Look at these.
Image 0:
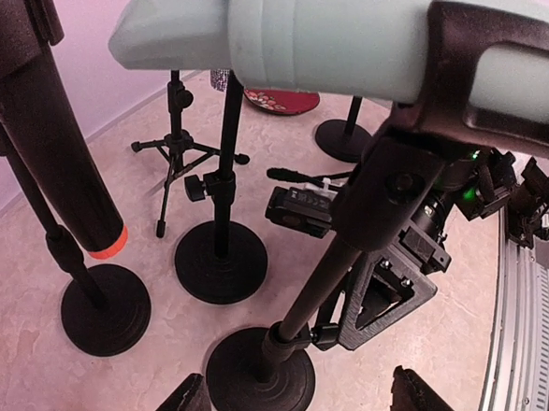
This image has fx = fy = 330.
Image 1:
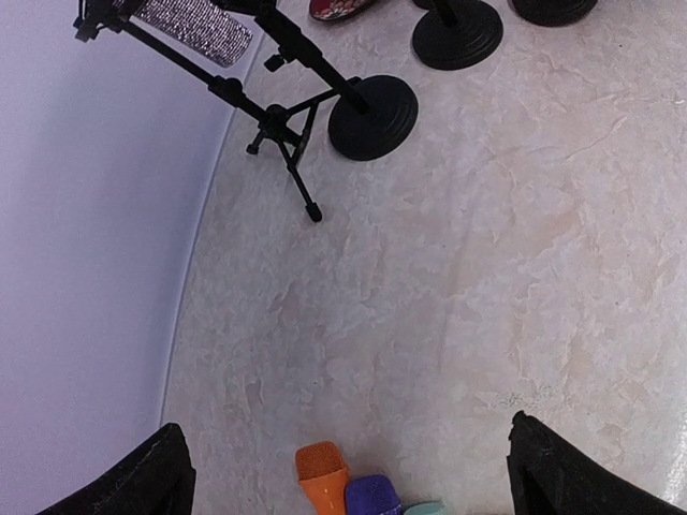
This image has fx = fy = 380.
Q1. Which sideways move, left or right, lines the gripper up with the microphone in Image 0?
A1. left

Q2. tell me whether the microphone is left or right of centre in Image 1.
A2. left

